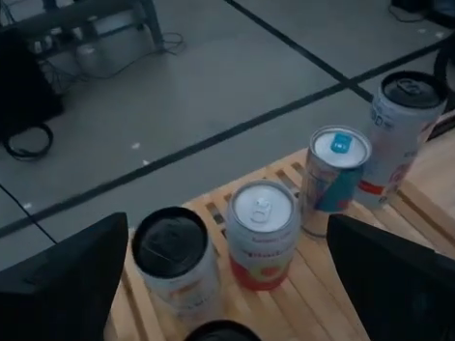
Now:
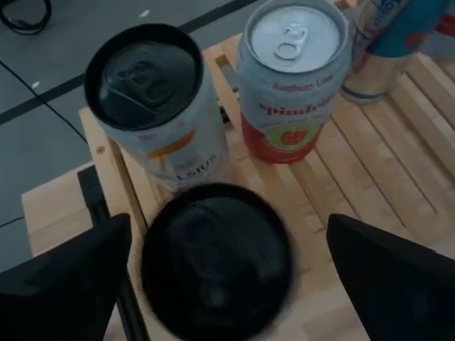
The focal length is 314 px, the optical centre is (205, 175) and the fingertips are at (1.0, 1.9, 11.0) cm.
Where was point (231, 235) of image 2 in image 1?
out of view
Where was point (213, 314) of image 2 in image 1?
out of view
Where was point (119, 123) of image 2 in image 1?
[155, 273]
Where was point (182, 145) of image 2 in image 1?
[194, 286]
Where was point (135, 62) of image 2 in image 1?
[165, 232]
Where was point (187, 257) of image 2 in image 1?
out of view
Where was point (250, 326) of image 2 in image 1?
out of view
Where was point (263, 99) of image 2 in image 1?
[245, 247]
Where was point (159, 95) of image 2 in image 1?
[181, 253]
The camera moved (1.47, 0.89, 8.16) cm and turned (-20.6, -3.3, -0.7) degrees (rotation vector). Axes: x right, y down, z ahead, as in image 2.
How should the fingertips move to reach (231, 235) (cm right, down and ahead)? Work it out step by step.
Same point in image 1: out of view, so can't triangulate
Estimated depth: about 10.1 cm
Right of the camera = (x - centre x) * depth / focal length = (231 - 205) * 10.1 / 314 = 0.8 cm
Down from the camera = (y - centre y) * depth / focal length = (235 - 175) * 10.1 / 314 = 1.9 cm
Offset = (right, down, depth) - fingertips = (0.8, 1.9, 10.1) - (1.0, 1.9, 11.0) = (-0.2, 0.0, -0.9) cm
Between the fingers? yes
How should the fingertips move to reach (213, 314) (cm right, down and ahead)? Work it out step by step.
Same point in image 1: out of view, so can't triangulate
Estimated depth: about 9.7 cm
Right of the camera = (x - centre x) * depth / focal length = (213 - 205) * 9.7 / 314 = 0.2 cm
Down from the camera = (y - centre y) * depth / focal length = (314 - 175) * 9.7 / 314 = 4.3 cm
Offset = (right, down, depth) - fingertips = (0.2, 4.3, 9.7) - (1.0, 1.9, 11.0) = (-0.8, 2.4, -1.3) cm
Between the fingers? no
